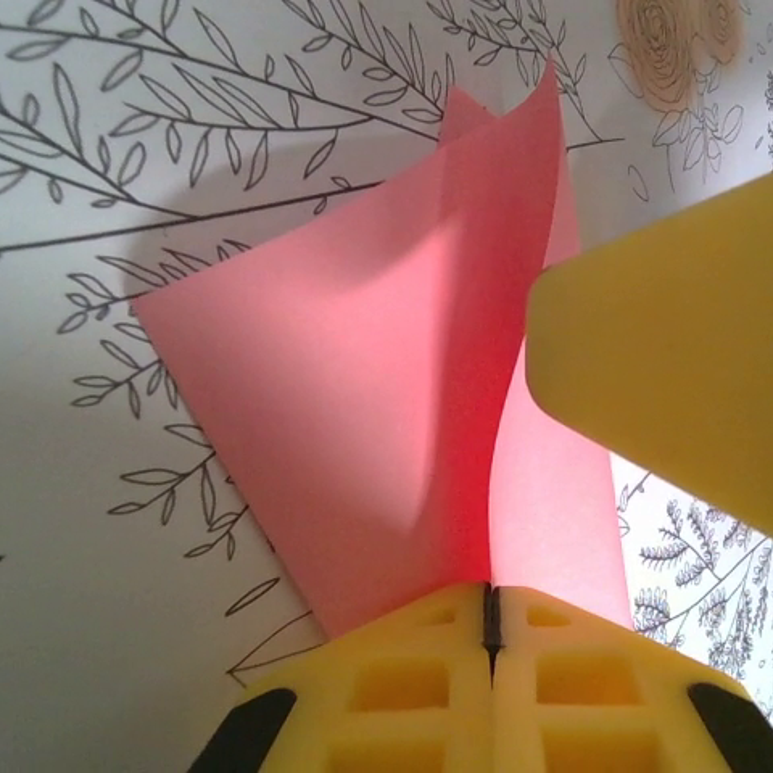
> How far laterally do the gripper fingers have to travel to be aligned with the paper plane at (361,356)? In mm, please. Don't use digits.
Left seventeen millimetres
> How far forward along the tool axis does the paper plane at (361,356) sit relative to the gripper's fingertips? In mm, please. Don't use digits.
Five millimetres
